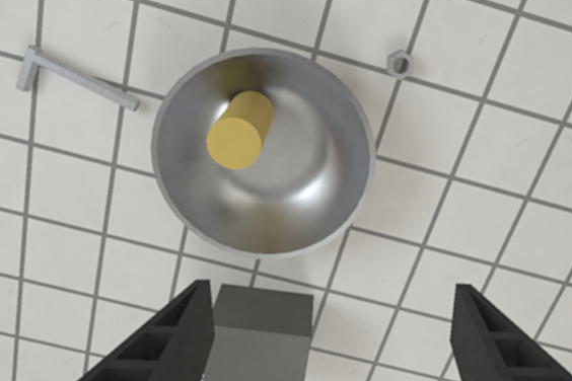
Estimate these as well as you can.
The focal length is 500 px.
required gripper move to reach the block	Left by 40 millimetres, down by 106 millimetres, forward by 120 millimetres
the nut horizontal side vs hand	Right
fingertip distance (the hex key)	205 millimetres
